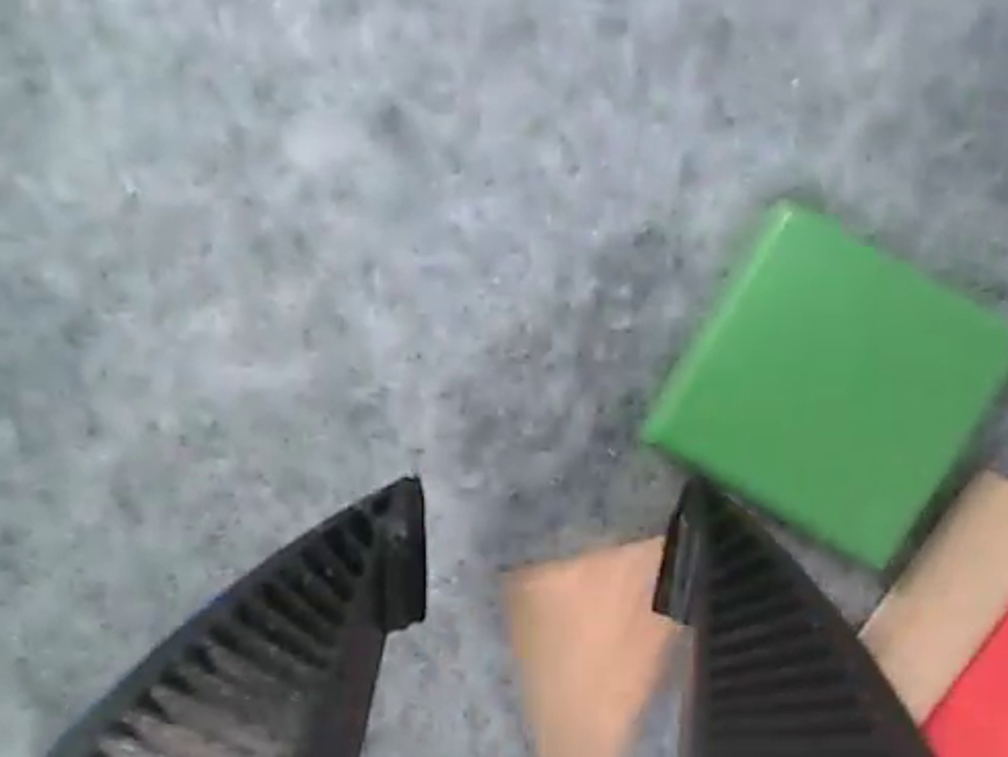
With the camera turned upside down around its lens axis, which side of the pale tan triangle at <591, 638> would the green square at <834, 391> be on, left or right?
Left.
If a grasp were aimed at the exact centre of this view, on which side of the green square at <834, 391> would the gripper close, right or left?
Left.
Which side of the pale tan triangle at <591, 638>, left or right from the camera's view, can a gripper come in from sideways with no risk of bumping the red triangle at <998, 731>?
Left.
